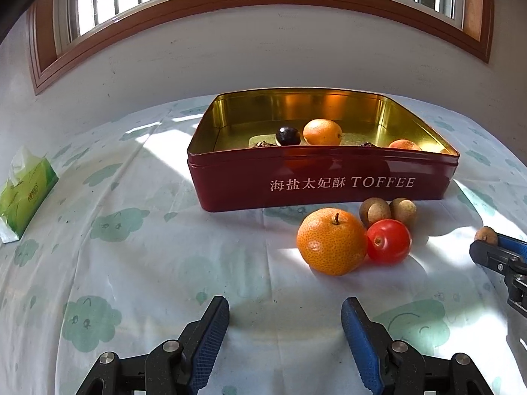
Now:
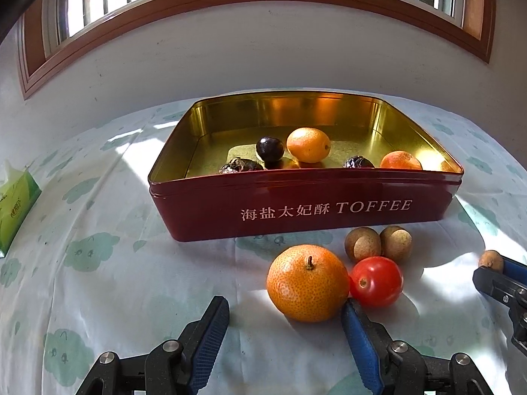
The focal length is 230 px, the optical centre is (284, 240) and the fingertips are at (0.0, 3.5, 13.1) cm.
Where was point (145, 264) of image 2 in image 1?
[177, 231]
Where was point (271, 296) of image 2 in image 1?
[300, 249]
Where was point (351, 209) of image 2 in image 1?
[364, 184]
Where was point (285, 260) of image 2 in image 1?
[313, 218]
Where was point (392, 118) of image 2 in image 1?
[396, 114]
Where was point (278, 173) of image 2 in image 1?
[302, 148]
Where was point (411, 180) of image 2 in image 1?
[413, 159]
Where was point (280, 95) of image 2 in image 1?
[292, 92]
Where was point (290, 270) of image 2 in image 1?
[319, 224]
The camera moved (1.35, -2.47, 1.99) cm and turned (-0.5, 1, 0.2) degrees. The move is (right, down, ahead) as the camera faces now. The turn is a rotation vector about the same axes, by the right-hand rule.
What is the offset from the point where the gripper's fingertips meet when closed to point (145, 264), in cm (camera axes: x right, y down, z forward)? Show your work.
Match in image 1: (177, 231)
Lens distortion: too large to triangulate
Depth by eye ~ 14.2 cm
Right of the camera ~ -9.9 cm
Down from the camera ~ 1.7 cm
Offset = (right, down, depth) - fingertips = (-9.9, 1.7, 14.2) - (0.0, 3.5, 13.1) = (-9.9, -1.8, 1.1) cm
Between the fingers? no
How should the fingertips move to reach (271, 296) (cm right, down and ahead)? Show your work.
Match in image 1: (300, 249)
Lens distortion: small
With the camera's turn undone = (300, 249) rotated by (0.5, -1, -0.2) degrees = (296, 247)
Disparity in y = 247 - 296 = -49 px
Pixels from centre = 247 - 240 = 7 px
Depth = (focal length * move down - pixels from centre * move ahead) / disparity = (230 * (-2.47) - 7 * 1.99) / (-49) = (-568.1 - 13.93) / (-49) = -582.03 / (-49) = 11.9 cm
Right of the camera = (x - centre x) * depth / focal length = (271 - 284) * 11.9 / 230 = -0.7 cm
Down from the camera = (y - centre y) * depth / focal length = (296 - 240) * 11.9 / 230 = 2.9 cm
Offset = (right, down, depth) - fingertips = (-0.7, 2.9, 11.9) - (0.0, 3.5, 13.1) = (-0.7, -0.6, -1.2) cm
Between the fingers? yes
